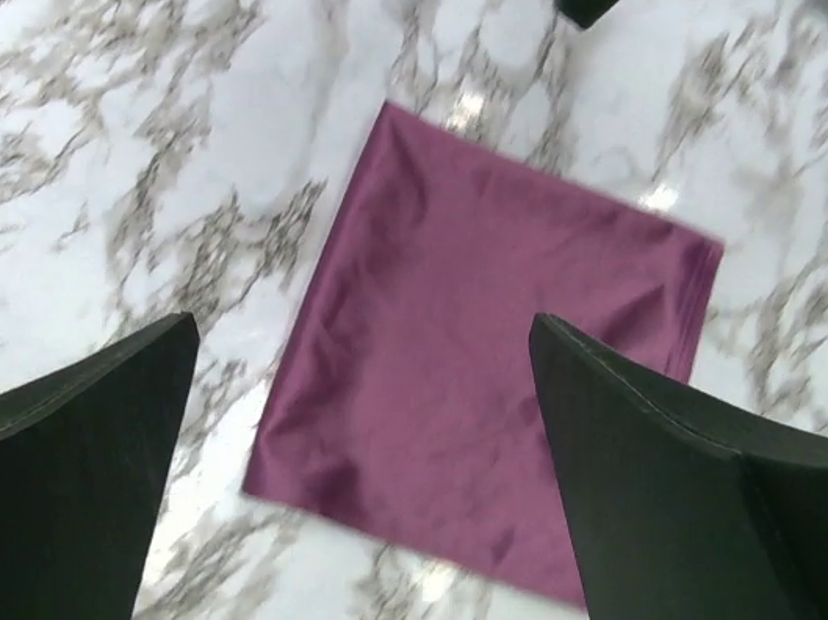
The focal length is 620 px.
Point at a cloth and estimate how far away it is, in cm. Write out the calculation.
Pixel: (401, 432)
Edges: (412, 547), (559, 181)
Apparent span = √((559 − 412)² + (547 − 181)²) = 394 px
Physical span ≈ 24.2 cm
Depth = focal length × physical span ÷ apparent span = 620 × 24.2 ÷ 394 = 38.1 cm
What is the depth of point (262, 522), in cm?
35.0
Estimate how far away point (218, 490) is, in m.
0.351
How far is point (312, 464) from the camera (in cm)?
34.9
